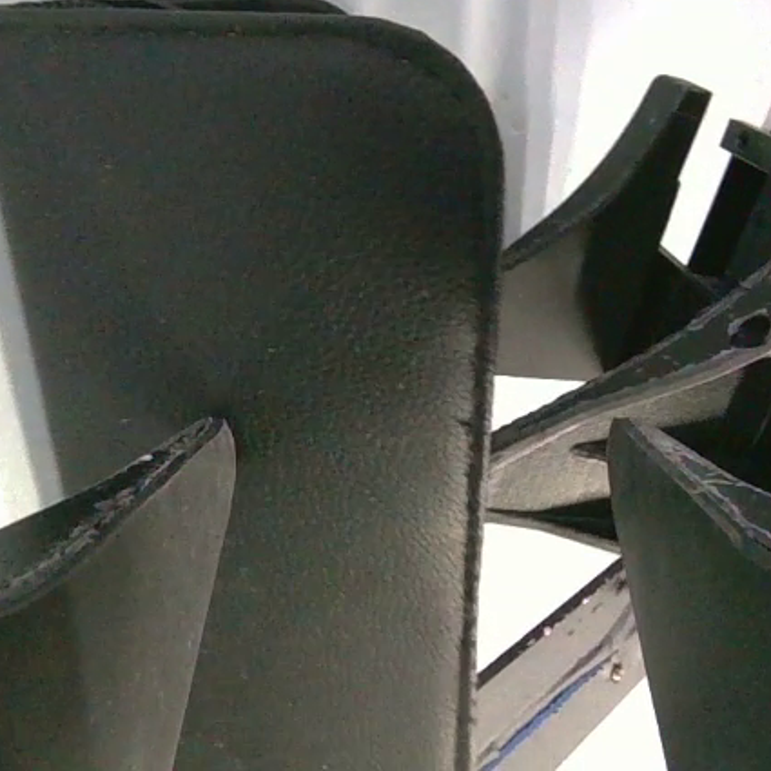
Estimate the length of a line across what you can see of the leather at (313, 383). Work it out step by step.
True size ≈ 9.2 cm
Edges: (44, 390), (488, 379)
Size in pixels = √((488 − 44)² + (390 − 379)²) = 444 px
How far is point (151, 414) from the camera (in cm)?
15.4
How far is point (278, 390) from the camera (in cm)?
14.7
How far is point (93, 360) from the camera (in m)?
0.154
